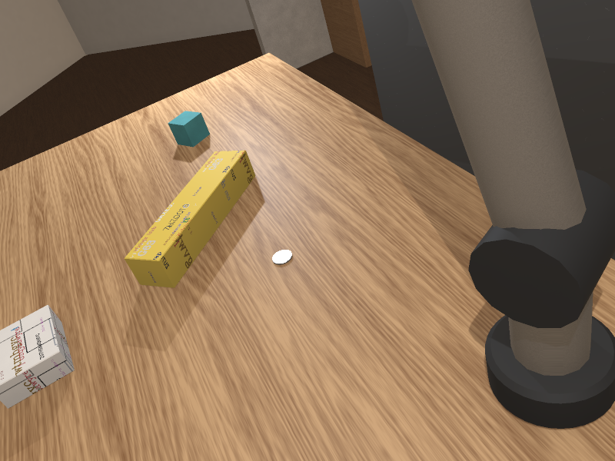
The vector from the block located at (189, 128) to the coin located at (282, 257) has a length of 33.4 centimeters.
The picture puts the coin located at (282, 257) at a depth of 57.5 centimeters.
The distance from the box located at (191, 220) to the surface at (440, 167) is 27.5 centimeters.
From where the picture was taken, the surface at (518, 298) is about 31.4 centimeters away.
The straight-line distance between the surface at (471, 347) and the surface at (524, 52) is 24.6 centimeters.
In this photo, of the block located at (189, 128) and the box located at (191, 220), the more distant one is the block.
